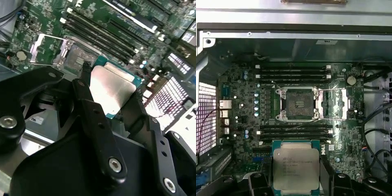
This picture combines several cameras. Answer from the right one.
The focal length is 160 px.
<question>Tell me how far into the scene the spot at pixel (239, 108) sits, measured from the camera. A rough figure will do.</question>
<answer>13 in, roughly.</answer>
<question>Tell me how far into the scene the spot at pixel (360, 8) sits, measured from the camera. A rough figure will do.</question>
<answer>16 in, roughly.</answer>
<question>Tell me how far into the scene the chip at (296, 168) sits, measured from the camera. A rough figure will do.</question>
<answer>6 in, roughly.</answer>
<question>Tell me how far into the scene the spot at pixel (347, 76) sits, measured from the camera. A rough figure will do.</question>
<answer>14 in, roughly.</answer>
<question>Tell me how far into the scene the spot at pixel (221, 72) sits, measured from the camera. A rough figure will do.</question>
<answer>11 in, roughly.</answer>
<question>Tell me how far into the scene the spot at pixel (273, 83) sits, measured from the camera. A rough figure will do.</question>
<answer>14 in, roughly.</answer>
